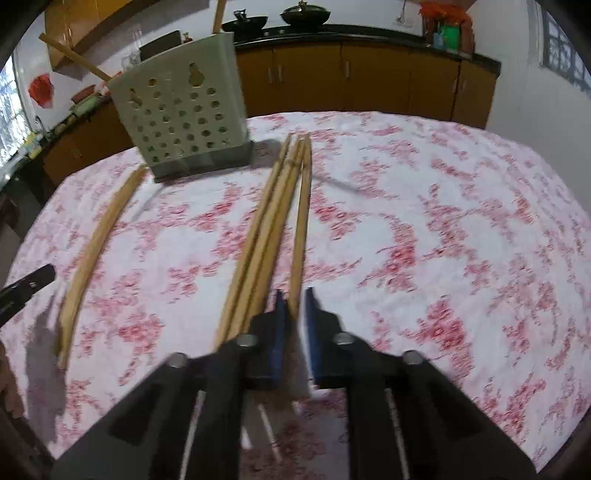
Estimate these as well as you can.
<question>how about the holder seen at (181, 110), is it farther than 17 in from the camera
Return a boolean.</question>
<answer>false</answer>
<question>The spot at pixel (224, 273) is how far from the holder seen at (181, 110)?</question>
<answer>6.4 in</answer>
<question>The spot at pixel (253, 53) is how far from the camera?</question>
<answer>36.4 in</answer>
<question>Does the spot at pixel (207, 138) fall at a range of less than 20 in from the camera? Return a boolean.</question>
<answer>true</answer>
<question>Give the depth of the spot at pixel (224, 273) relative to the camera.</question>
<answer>5.9 in</answer>
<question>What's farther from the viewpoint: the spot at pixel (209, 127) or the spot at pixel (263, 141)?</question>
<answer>the spot at pixel (263, 141)</answer>
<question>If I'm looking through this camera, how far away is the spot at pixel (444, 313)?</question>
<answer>4.5 in</answer>
